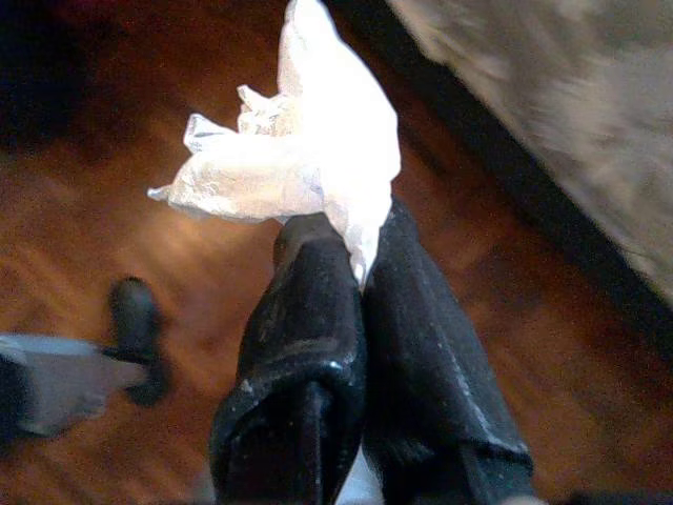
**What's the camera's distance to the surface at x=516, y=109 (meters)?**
0.398

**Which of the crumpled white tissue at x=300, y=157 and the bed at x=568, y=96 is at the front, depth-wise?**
crumpled white tissue

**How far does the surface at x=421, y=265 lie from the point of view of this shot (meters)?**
0.064

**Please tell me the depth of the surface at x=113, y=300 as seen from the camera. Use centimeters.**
62.8

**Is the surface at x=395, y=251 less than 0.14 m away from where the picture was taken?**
Yes.

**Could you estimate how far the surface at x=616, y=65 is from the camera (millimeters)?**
296

